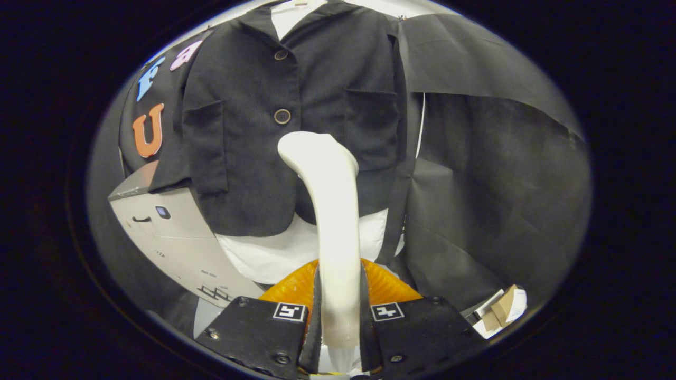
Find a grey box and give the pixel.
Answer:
(169,238)

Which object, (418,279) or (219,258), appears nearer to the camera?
(219,258)

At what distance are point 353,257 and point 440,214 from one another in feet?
2.586

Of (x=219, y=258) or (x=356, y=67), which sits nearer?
(x=356, y=67)

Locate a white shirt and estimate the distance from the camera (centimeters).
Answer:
[285, 253], 26.3 centimeters

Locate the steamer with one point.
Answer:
(332,221)

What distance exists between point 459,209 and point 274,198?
29.86 inches

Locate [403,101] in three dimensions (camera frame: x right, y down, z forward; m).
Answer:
(0.111, -0.192, 0.254)

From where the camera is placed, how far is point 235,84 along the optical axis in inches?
5.74

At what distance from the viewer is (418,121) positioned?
706 millimetres

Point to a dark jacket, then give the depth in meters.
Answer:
(296, 121), 0.193 meters

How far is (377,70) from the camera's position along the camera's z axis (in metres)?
0.187

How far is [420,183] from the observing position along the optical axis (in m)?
0.807

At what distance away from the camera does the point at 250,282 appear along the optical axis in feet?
1.278

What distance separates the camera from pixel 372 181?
0.255m

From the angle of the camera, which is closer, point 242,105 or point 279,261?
point 242,105

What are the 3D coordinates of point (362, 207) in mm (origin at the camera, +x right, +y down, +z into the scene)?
(31, 28, 264)

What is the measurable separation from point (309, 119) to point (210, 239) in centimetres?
33.6

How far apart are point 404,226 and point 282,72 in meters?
1.024

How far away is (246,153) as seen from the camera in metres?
0.192

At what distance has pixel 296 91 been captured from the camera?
0.177 metres
